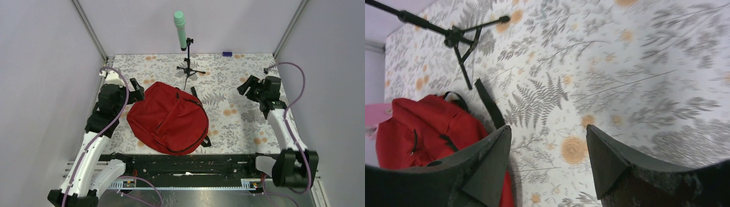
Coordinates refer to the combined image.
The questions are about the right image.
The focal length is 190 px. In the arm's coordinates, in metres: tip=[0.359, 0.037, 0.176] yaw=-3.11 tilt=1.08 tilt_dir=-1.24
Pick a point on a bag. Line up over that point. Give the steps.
Bag: at (421, 125)
Going straight down, the gripper lands at: (601, 128)
Error right in the image: about -0.345 m
Error up in the image: about 0.008 m
Image right, in the arm's axes = (cos(yaw), sin(yaw)) = (cos(-3.11), sin(-3.11)) = (-1.000, -0.032)
Image up, in the arm's axes = (-sin(yaw), cos(yaw)) = (0.032, -1.000)
Move = error right * image right + error up * image up = -0.345 * (-1.000, -0.032) + 0.008 * (0.032, -1.000) = (0.345, 0.003) m
Target = tip + move = (0.359, 0.037) + (0.345, 0.003) = (0.704, 0.040) m
Distance to move = sqrt(0.345^2 + 0.003^2) = 0.345 m
Lined up before moving (within 0.02 m)? 0.345 >= 0.02, so no
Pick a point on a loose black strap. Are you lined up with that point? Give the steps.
Loose black strap: at (490, 104)
Going straight down, the gripper lands at: (601, 128)
Error right in the image: about -0.231 m
Error up in the image: about 0.053 m
Image right, in the arm's axes = (cos(yaw), sin(yaw)) = (cos(-3.11), sin(-3.11)) = (-1.000, -0.032)
Image up, in the arm's axes = (-sin(yaw), cos(yaw)) = (0.032, -1.000)
Move = error right * image right + error up * image up = -0.231 * (-1.000, -0.032) + 0.053 * (0.032, -1.000) = (0.233, -0.046) m
Target = tip + move = (0.359, 0.037) + (0.233, -0.046) = (0.592, -0.009) m
Distance to move = sqrt(0.233^2 + (-0.046)^2) = 0.237 m
Lined up (within 0.02 m)? 0.237 >= 0.02, so no
